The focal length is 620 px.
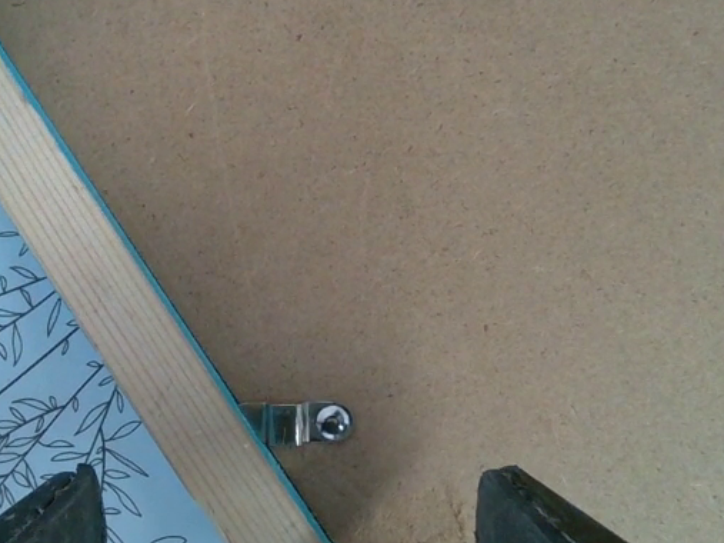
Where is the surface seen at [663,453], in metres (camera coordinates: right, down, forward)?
(0.059, 0.036, 0.130)

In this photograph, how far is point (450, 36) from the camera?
0.13 metres

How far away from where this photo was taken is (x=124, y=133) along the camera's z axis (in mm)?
122

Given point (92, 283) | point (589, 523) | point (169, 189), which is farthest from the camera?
point (169, 189)

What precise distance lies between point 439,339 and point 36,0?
0.360ft

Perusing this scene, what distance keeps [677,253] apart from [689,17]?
0.166ft

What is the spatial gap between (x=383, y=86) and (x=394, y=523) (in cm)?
8.8

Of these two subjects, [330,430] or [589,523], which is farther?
[330,430]

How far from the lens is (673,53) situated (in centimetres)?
14.0

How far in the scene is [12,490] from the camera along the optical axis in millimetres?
115

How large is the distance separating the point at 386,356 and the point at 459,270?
0.90 inches

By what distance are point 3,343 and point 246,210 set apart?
5.7cm

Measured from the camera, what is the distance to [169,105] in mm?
124

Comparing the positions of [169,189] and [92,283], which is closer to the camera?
[92,283]

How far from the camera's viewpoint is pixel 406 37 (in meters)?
0.13

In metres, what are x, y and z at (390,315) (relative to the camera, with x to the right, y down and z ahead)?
(0.005, 0.009, 0.126)

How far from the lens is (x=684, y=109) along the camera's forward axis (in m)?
0.14

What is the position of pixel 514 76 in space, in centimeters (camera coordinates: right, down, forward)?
(3.1, -4.1, 13.5)

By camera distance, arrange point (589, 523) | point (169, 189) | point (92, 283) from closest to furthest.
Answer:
point (589, 523) < point (92, 283) < point (169, 189)

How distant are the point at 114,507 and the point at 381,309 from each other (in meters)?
0.07

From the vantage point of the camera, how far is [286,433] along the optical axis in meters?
0.12

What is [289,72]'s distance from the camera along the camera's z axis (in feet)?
0.42
